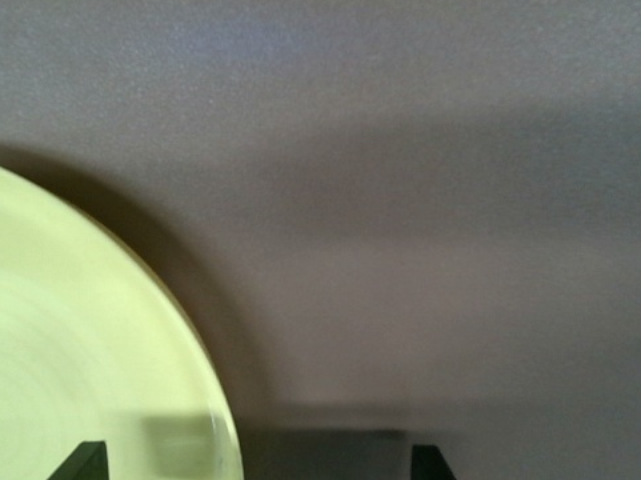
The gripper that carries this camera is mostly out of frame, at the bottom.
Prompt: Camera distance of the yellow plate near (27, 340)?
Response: around 6 inches

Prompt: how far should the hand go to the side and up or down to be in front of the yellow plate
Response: 3 inches to the left, 2 inches up

